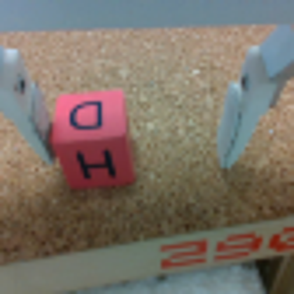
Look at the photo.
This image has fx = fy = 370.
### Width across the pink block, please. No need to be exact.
3 cm

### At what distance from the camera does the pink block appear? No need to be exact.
17 cm

